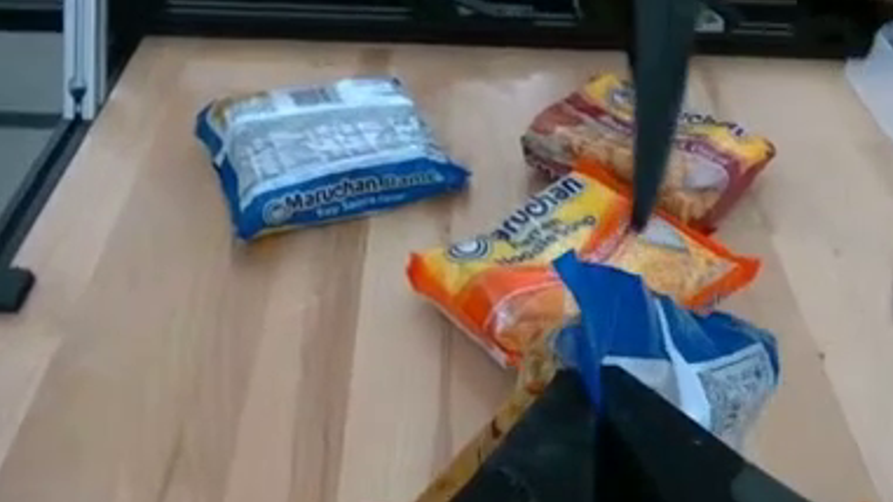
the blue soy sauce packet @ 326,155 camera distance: 41.4 centimeters
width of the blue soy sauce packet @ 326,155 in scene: 12.3 centimeters
